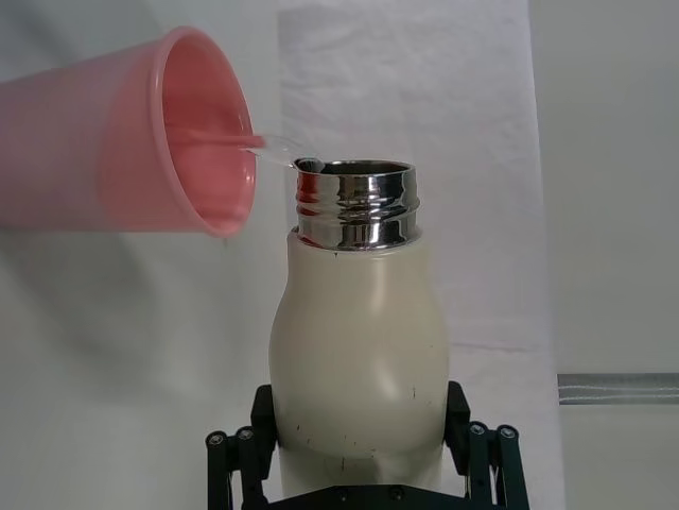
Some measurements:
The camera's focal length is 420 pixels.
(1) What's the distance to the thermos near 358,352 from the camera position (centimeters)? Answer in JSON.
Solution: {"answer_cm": 13.5}
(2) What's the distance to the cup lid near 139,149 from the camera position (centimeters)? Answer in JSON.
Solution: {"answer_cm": 11.2}
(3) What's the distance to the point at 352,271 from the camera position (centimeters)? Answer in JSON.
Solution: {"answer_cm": 13.1}
